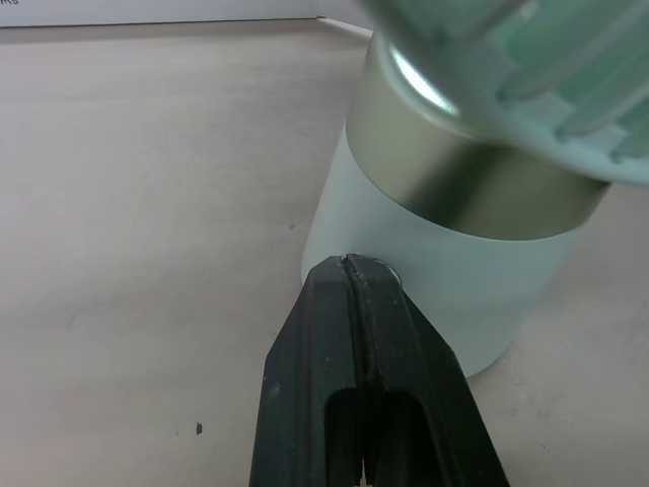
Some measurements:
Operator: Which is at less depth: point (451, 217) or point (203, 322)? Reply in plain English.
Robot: Pretty sure it's point (451, 217).
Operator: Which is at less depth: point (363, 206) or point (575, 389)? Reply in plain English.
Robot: Pretty sure it's point (363, 206).
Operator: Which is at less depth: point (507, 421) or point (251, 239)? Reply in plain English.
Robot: Pretty sure it's point (507, 421).
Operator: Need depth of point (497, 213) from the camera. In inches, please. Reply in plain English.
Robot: It's roughly 3.1 inches from the lens.
